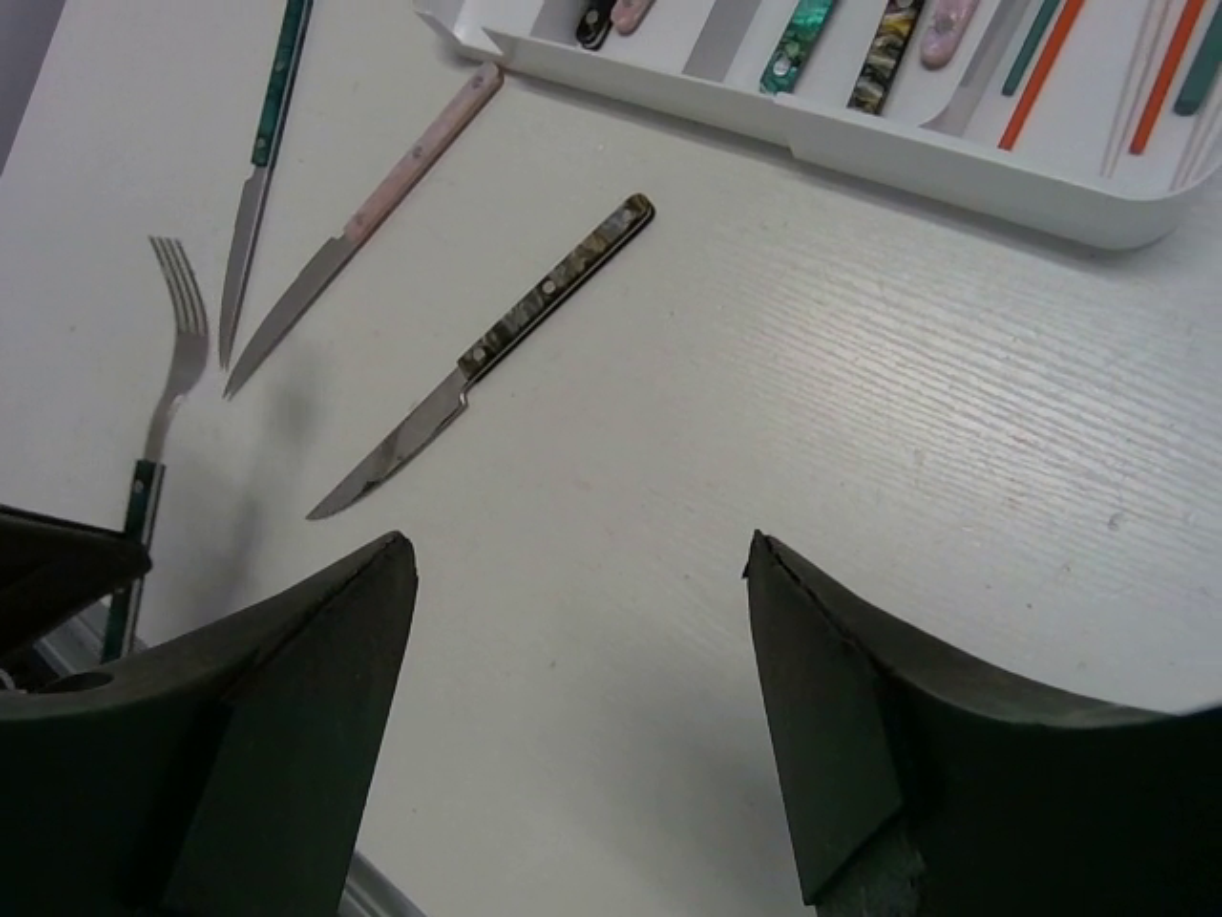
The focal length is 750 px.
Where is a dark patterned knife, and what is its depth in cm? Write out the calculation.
Pixel: (497, 344)
Opposite edges: (330, 516), (646, 197)
Span in pixels = √((646 − 330)² + (516 − 197)²) = 449 px
Physical span ≈ 22.3 cm
Distance from the camera = focal length × physical span / span in pixels = 750 × 22.3 / 449 = 37.2 cm
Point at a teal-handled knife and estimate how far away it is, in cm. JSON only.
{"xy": [266, 134], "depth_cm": 42.9}
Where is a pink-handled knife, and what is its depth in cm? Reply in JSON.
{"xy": [373, 220], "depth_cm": 39.0}
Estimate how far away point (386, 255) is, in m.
0.390
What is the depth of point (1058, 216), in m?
0.246
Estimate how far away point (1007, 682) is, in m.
0.079
